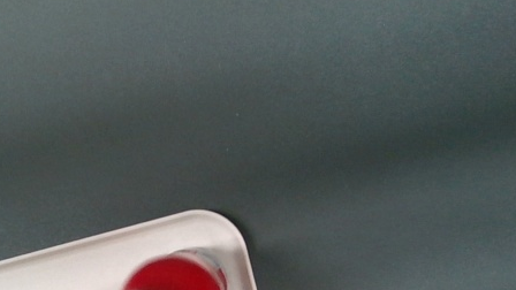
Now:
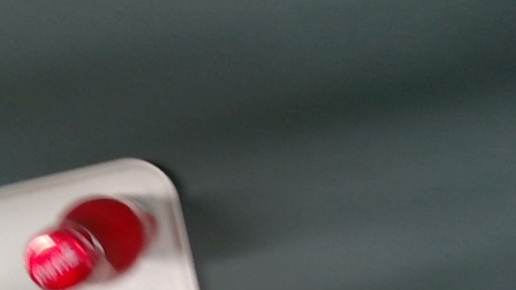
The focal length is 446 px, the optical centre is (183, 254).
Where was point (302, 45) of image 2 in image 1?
[381, 78]
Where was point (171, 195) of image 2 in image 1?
[240, 247]
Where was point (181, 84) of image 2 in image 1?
[248, 127]
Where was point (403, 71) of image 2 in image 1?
[501, 100]
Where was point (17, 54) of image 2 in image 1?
[74, 105]
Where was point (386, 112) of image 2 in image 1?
[482, 146]
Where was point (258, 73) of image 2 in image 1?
[333, 111]
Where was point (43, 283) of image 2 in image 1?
out of view
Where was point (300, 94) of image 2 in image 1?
[381, 132]
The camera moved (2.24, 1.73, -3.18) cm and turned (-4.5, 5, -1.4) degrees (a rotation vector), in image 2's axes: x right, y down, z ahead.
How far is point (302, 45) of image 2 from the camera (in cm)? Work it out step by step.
Same point in image 1: (381, 78)
Lens distortion: small
Without the rotation = (381, 78) rotated by (4.5, -5, 1.4) degrees = (346, 48)
Parallax in x = 346 - 302 = 44 px
Pixels from centre = 346 - 183 = 163 px
Depth = (focal length · move right - pixels from centre · move ahead) / parallax = (446 · 2.24 - 163 · (-3.18)) / 44 = (999.04 - (-518.34)) / 44 = 1517.38 / 44 = 34.5 cm
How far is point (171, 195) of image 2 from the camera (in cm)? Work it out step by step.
Same point in image 1: (240, 247)
Lens distortion: small
Without the rotation = (240, 247) rotated by (4.5, -5, 1.4) degrees = (202, 213)
Parallax in x = 202 - 171 = 31 px
Pixels from centre = 202 - 183 = 19 px
Depth = (focal length · move right - pixels from centre · move ahead) / parallax = (446 · 2.24 - 19 · (-3.18)) / 31 = (999.04 - (-60.42)) / 31 = 1059.46 / 31 = 34.2 cm
